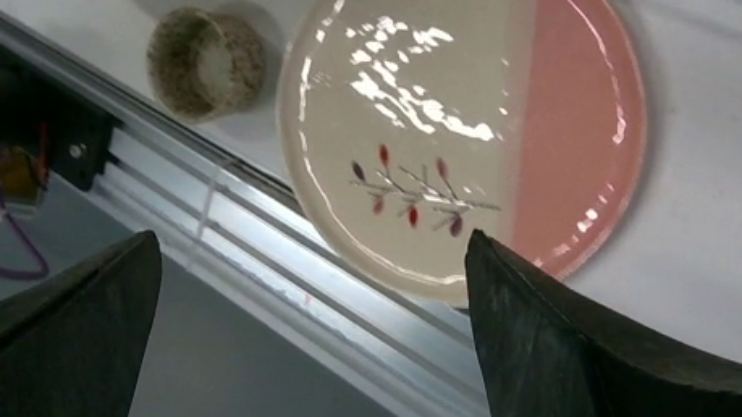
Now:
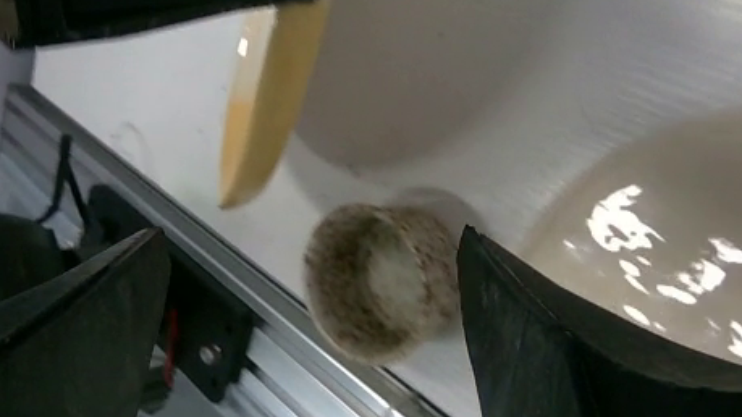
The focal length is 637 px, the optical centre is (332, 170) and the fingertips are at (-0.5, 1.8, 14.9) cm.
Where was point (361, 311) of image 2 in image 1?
[193, 95]
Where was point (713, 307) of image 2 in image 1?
[419, 79]
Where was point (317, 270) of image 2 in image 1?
[157, 63]
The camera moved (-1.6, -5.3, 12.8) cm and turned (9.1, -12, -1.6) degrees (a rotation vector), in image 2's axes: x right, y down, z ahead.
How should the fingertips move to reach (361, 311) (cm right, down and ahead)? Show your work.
Same point in image 1: (193, 95)
Lens distortion: small
With the camera's turn undone = (193, 95) rotated by (-9.1, 12, 1.6) degrees = (330, 196)
Shift in y = 196 - 311 = -115 px
Pixels from centre = 196 - 170 = 26 px
Depth = (focal length × move down - pixels from centre × move ahead) / shift = (637 × (-5.3) - 26 × 12.8) / (-115) = (-3376.1 - 332.8) / (-115) = -3708.9 / (-115) = 32.3 cm
Right of the camera = (x - centre x) × depth / focal length = (361 - 332) × 32.3 / 637 = 1.5 cm
Down from the camera = (y - centre y) × depth / focal length = (311 - 170) × 32.3 / 637 = 7.1 cm
Offset = (right, down, depth) - fingertips = (1.5, 7.1, 32.3) - (-0.5, 1.8, 14.9) = (2.0, 5.3, 17.4) cm
Between the fingers? no
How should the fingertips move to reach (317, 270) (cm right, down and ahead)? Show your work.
Same point in image 1: (157, 63)
Lens distortion: small
With the camera's turn undone = (157, 63) rotated by (-9.1, 12, 1.6) degrees = (298, 165)
Shift in y = 165 - 270 = -105 px
Pixels from centre = 165 - 170 = -5 px
Depth = (focal length × move down - pixels from centre × move ahead) / shift = (637 × (-5.3) - (-5) × 12.8) / (-105) = (-3376.1 - (-64)) / (-105) = -3312.1 / (-105) = 31.5 cm
Right of the camera = (x - centre x) × depth / focal length = (317 - 332) × 31.5 / 637 = -0.7 cm
Down from the camera = (y - centre y) × depth / focal length = (270 - 170) × 31.5 / 637 = 4.9 cm
Offset = (right, down, depth) - fingertips = (-0.7, 4.9, 31.5) - (-0.5, 1.8, 14.9) = (-0.2, 3.1, 16.6) cm
Between the fingers? no
